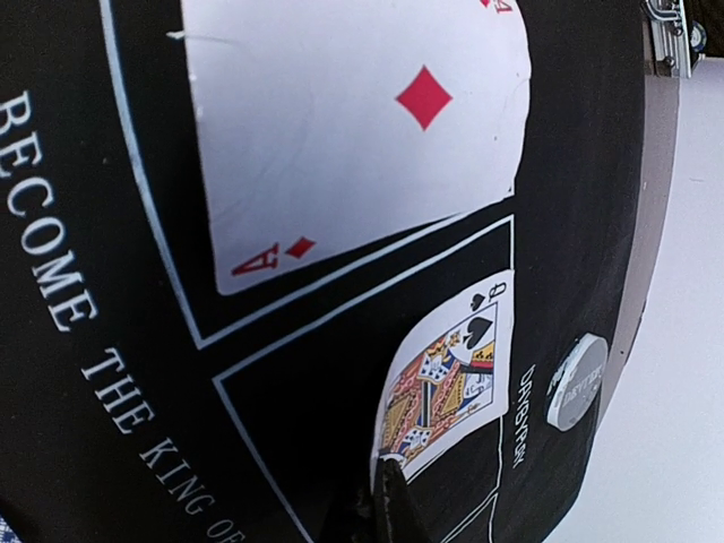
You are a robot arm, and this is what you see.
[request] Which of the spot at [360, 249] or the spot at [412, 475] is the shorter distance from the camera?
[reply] The spot at [360, 249].
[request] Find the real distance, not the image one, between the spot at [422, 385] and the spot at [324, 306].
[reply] Approx. 1.8 inches.
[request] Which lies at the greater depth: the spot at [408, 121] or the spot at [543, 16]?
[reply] The spot at [543, 16].
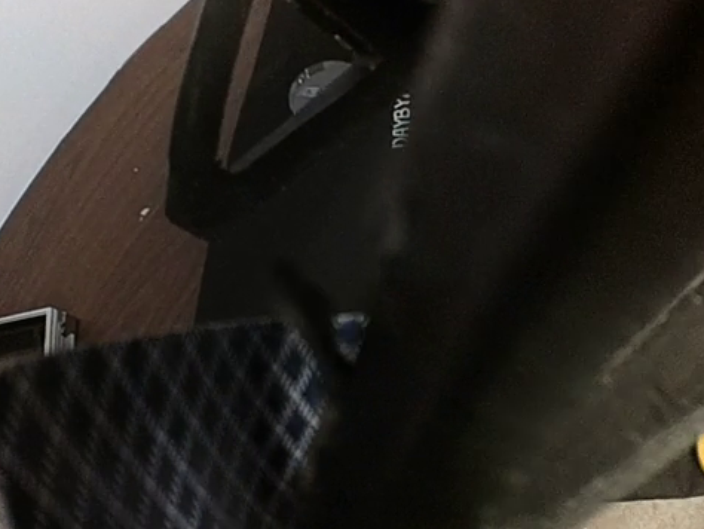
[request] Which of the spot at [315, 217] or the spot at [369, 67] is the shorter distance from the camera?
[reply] The spot at [369, 67].
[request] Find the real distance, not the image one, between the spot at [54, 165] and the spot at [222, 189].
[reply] Approx. 17.4 inches.
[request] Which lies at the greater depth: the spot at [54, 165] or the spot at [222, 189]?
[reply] The spot at [54, 165].
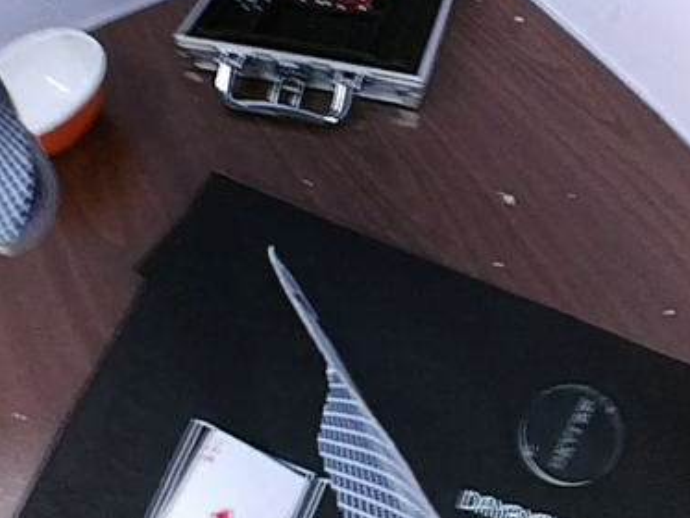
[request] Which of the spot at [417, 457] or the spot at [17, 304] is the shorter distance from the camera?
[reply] The spot at [417, 457].
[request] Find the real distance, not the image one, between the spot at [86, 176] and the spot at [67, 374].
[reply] Approx. 6.1 inches.
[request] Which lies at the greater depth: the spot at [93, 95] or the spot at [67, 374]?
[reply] The spot at [93, 95].
